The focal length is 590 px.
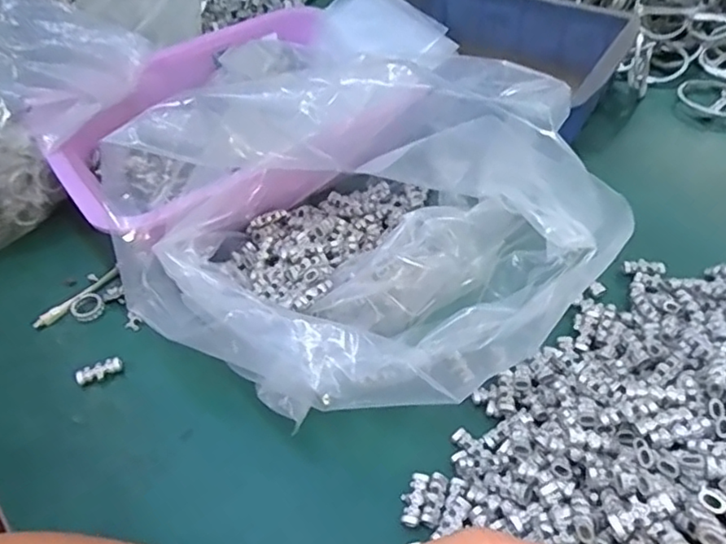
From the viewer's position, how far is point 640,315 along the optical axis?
0.413 meters

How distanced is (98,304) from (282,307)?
168mm

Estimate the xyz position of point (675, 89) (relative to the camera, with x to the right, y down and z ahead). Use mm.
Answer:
(319, -186, 607)

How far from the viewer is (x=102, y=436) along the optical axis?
389mm

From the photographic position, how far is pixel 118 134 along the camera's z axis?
36.1 cm

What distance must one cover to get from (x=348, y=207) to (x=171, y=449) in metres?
0.224

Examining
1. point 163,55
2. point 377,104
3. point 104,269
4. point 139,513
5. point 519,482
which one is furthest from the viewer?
point 163,55

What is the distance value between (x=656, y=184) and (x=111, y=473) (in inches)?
20.21

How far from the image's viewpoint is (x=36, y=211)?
494mm

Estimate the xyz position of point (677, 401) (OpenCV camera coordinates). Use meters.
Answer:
(0.172, 0.071, 0.325)

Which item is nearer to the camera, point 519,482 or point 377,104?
point 519,482

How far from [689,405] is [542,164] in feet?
0.548

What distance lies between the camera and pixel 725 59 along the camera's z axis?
62.5 centimetres

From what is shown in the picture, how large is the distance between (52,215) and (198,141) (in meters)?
0.210

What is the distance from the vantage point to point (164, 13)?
0.594 meters

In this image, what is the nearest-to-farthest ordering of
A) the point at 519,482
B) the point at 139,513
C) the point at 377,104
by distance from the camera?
the point at 519,482 < the point at 139,513 < the point at 377,104

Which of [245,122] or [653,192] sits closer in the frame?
[245,122]

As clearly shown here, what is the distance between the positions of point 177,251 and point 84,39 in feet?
0.672

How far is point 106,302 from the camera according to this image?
459 mm

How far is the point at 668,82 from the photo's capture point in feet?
2.010

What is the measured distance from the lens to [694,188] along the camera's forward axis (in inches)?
21.71

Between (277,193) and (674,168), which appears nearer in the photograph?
(277,193)

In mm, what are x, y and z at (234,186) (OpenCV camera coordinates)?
(-90, -60, 416)
